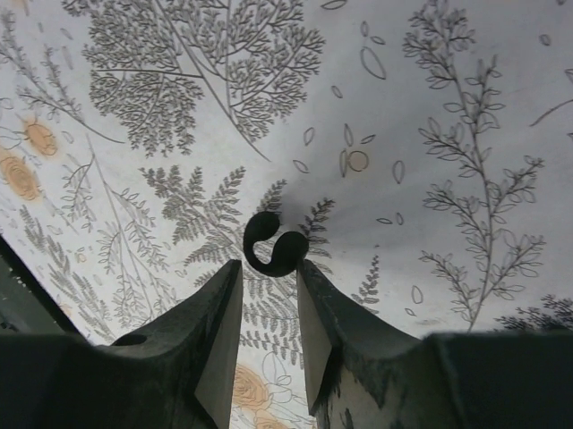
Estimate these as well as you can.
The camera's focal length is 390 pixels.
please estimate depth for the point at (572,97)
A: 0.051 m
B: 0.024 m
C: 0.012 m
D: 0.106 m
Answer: D
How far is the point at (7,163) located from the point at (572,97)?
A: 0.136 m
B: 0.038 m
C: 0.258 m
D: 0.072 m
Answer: C
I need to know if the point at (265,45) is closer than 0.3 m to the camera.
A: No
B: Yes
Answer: B
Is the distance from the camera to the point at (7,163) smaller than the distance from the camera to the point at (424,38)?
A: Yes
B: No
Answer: B
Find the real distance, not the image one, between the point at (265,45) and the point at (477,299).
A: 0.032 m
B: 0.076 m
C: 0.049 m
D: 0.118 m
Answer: D
